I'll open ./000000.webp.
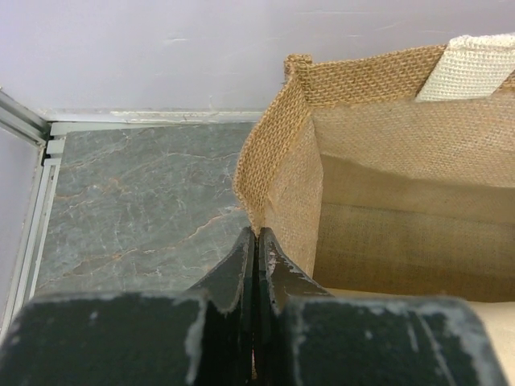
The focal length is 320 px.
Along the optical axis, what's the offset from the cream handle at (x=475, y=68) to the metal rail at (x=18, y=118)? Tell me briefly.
Roughly 27.8 centimeters.
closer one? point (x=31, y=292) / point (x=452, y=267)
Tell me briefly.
Pretty sure it's point (x=452, y=267).
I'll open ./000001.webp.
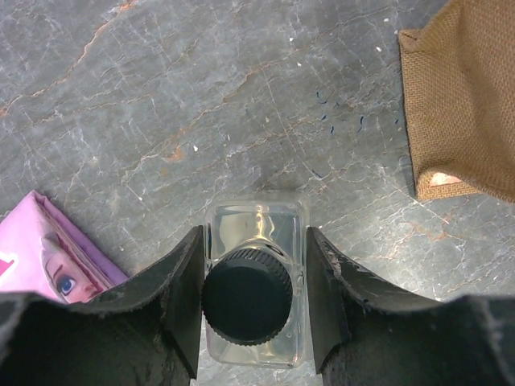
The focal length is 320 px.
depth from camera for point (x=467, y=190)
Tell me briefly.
Maybe 27.7 centimeters.
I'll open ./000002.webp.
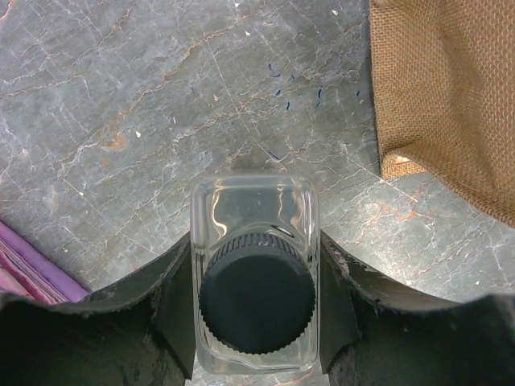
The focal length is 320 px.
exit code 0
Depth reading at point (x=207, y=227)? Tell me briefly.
I'd say 13.1 centimeters.
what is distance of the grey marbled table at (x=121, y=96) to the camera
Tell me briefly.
Roughly 26.1 centimeters from the viewpoint.
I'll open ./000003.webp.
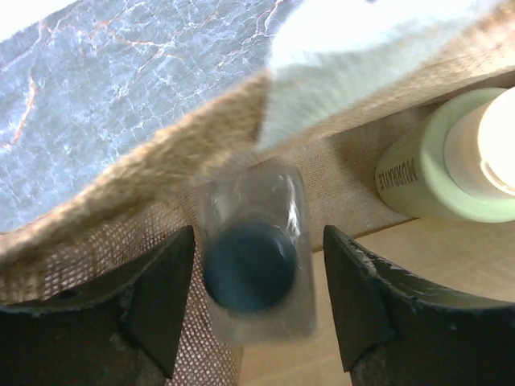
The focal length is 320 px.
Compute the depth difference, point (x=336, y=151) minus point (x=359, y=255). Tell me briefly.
by 17.9 centimeters
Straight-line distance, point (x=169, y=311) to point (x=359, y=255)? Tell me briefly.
I get 6.7 centimeters.
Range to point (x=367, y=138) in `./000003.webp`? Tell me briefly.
Approximately 27.9 centimeters.
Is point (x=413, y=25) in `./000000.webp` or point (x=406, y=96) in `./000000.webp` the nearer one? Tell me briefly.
Point (x=406, y=96) in `./000000.webp` is closest.
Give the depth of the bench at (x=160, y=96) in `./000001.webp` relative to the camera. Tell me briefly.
It's about 29.6 centimeters away.
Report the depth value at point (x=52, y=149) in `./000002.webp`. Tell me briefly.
26.6 centimeters from the camera.
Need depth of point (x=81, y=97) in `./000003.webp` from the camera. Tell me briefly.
It's roughly 32.8 centimeters from the lens.
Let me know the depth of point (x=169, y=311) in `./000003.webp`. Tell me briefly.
It's roughly 10.7 centimeters from the lens.
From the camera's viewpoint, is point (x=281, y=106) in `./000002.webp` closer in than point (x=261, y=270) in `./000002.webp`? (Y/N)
N.
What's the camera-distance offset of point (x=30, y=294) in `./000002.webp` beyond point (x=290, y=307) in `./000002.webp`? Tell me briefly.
by 14.1 centimeters
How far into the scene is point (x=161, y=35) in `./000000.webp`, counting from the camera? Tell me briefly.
It's about 29.3 centimeters away.
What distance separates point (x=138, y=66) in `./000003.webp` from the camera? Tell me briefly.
Looks like 32.0 centimeters.
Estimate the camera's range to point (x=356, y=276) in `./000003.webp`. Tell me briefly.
9.7 centimeters.
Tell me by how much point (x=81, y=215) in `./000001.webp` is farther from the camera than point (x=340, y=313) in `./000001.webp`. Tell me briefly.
Roughly 22.7 centimeters.
